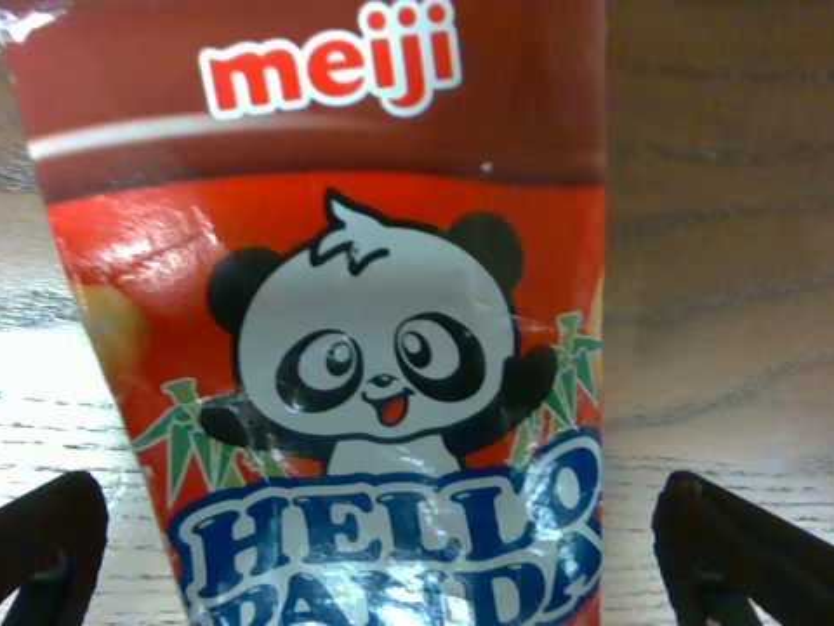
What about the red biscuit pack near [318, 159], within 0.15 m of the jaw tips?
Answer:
yes
